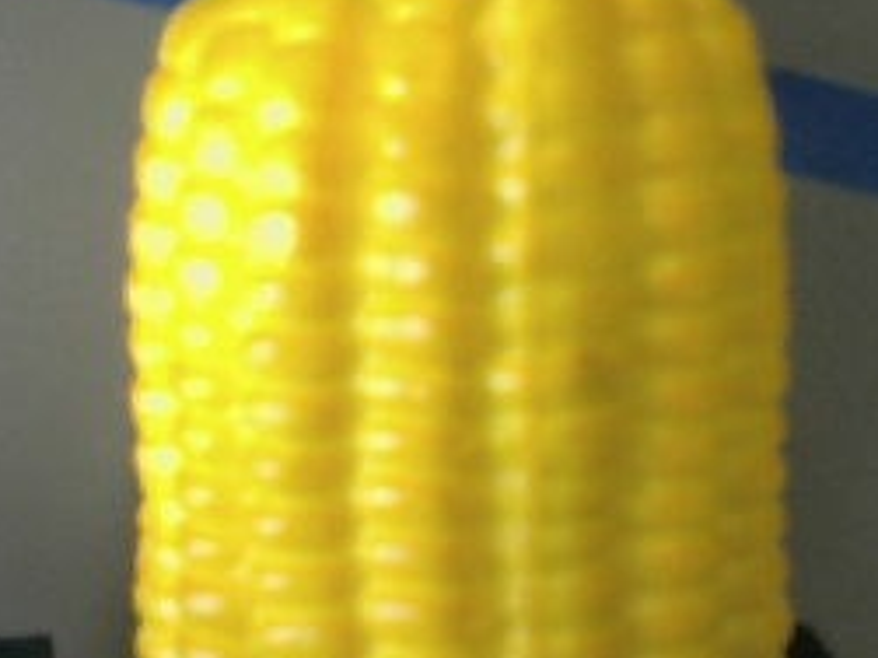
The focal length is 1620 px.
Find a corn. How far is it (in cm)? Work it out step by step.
Pixel: (466, 435)
Opposite edges: (135, 443), (786, 437)
Size in pixels = √((786 - 135)² + (443 - 437)²) = 651 px
Physical size ≈ 5.0 cm
Distance = focal length × physical size / size in pixels = 1620 × 5.0 / 651 = 12.4 cm
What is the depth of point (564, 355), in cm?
11.4
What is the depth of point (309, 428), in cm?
11.6
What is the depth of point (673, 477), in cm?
11.8
